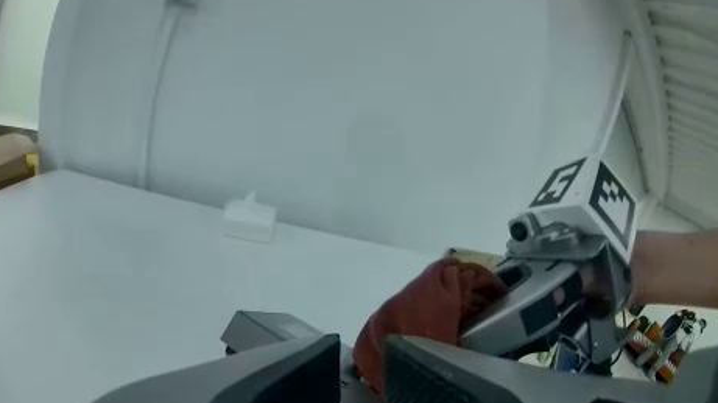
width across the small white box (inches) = 4
